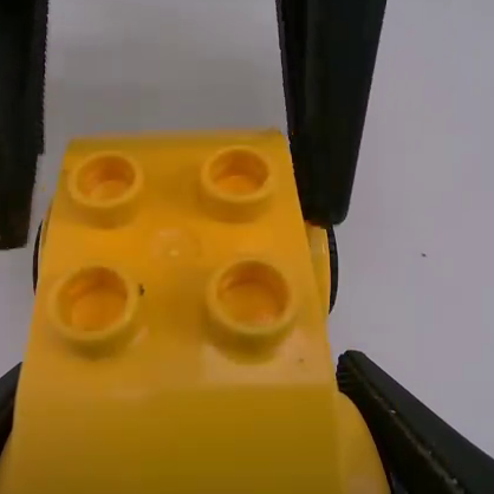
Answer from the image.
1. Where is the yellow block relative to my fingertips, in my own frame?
Left 0.2 centimeters, up 3.8 centimeters, back 3.6 centimeters.
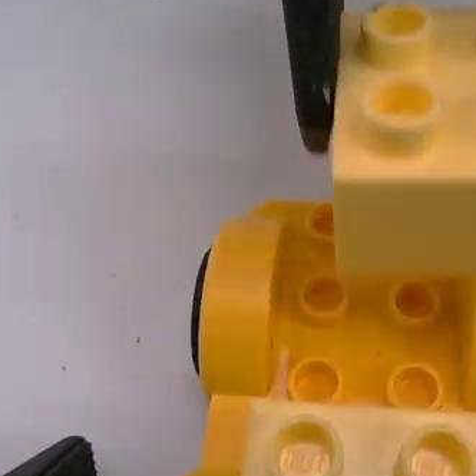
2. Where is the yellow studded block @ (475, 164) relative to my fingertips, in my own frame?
Right 1.7 centimeters, up 5.5 centimeters, back 0.8 centimeters.
